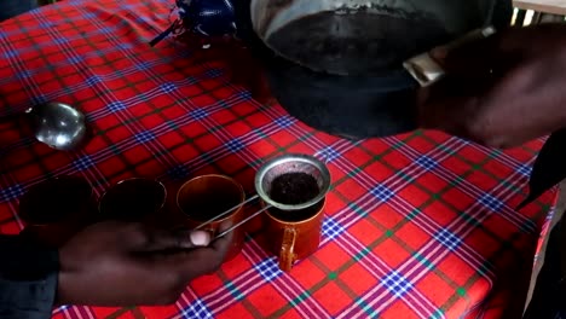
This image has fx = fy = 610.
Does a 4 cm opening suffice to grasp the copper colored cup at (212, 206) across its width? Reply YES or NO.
NO
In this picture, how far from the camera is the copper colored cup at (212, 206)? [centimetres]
72.5
